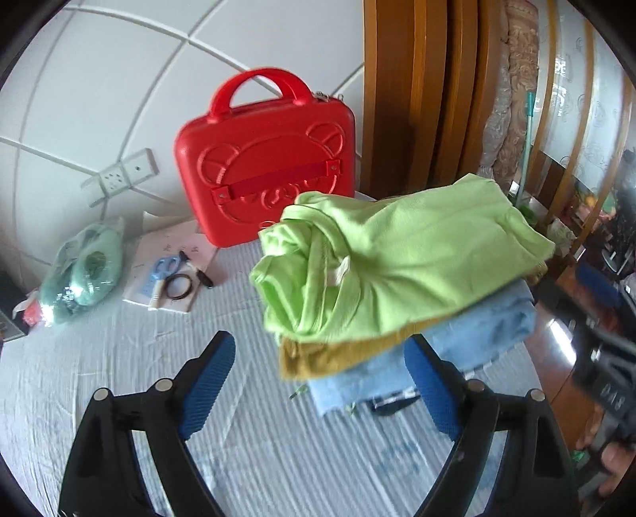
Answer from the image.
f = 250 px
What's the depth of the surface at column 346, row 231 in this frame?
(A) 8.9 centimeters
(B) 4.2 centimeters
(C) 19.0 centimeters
C

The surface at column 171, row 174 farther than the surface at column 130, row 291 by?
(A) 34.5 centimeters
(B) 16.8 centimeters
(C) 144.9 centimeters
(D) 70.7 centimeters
B

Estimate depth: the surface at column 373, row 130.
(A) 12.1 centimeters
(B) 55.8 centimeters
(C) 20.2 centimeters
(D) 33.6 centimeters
B

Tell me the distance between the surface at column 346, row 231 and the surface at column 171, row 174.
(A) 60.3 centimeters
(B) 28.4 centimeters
A

